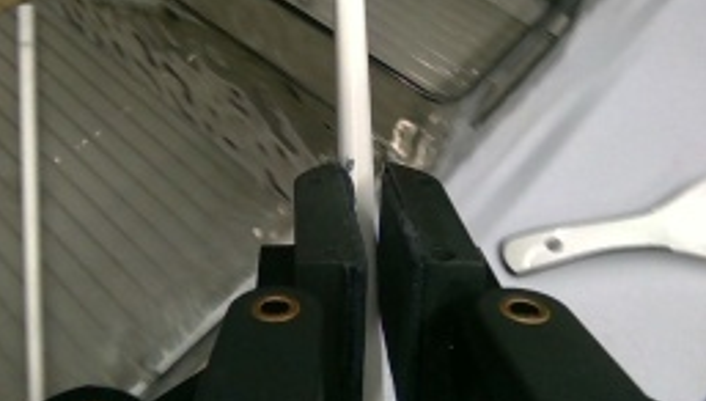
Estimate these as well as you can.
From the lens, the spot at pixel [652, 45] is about 342 millimetres away.
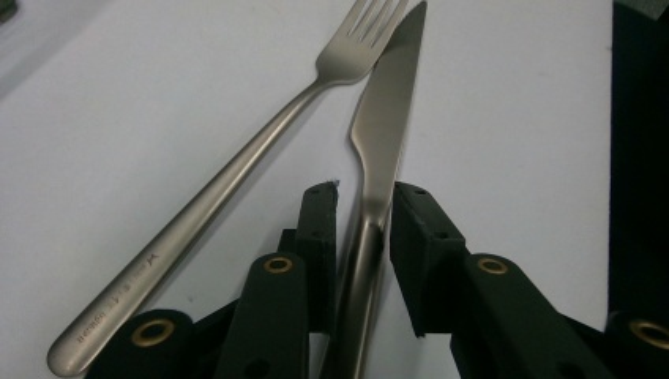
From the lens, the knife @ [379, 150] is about 130 millimetres away.
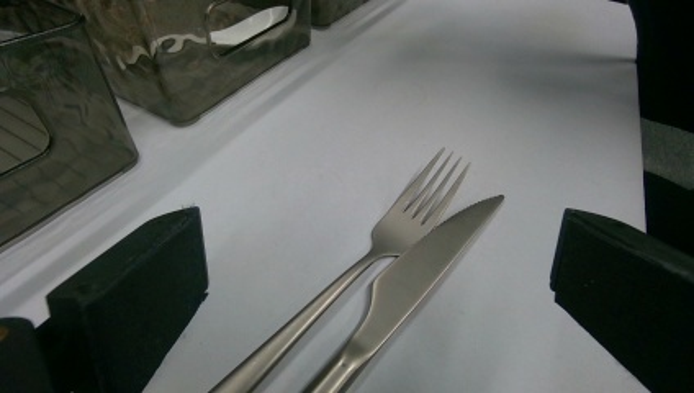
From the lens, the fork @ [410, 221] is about 183 millimetres away.
